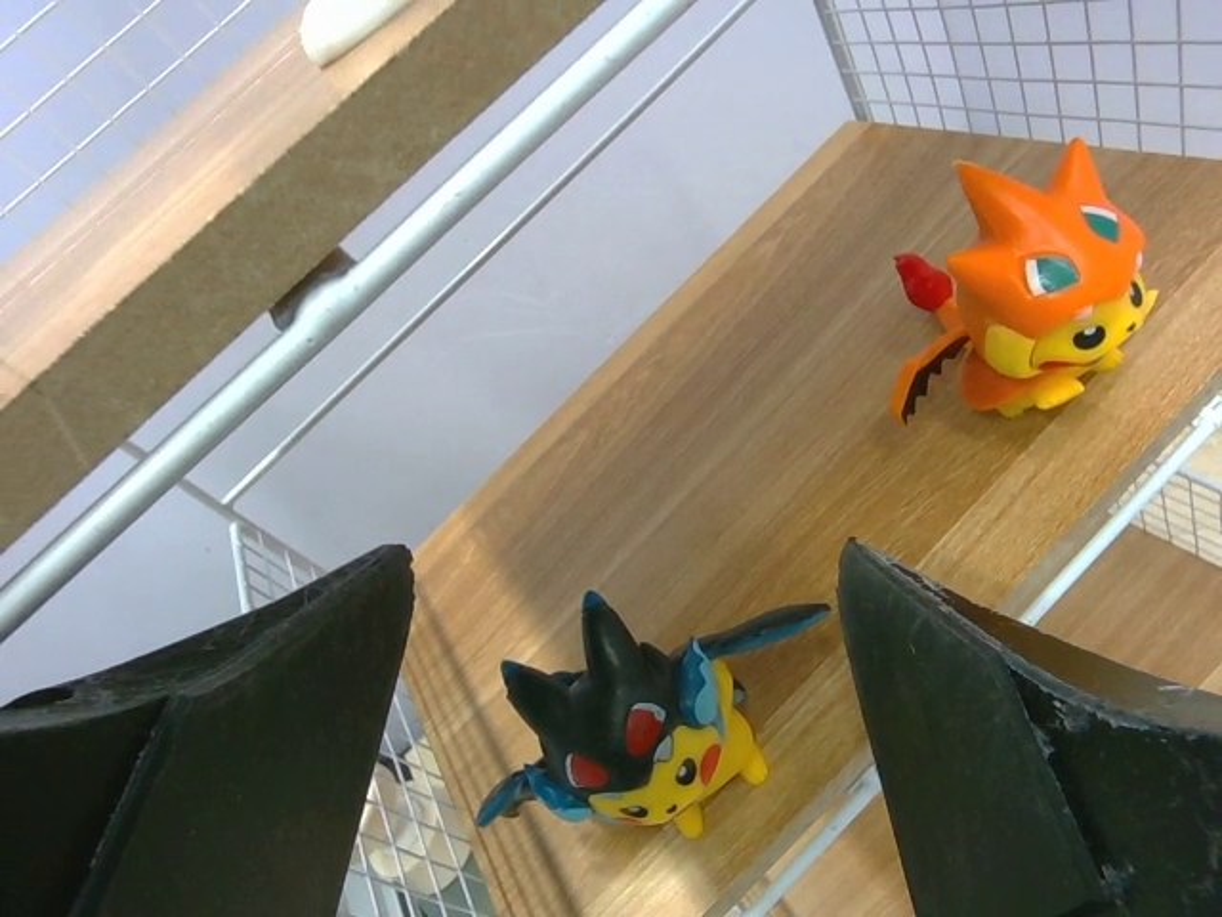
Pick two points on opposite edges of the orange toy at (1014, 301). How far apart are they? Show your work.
Physical span ≈ 6.4 cm
Opposite edges: (990, 169), (1034, 408)
Span in the image = √((1034 - 990)² + (408 - 169)²) = 243 px
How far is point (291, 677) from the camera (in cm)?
9.7
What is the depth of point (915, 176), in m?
0.299
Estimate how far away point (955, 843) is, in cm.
9.5
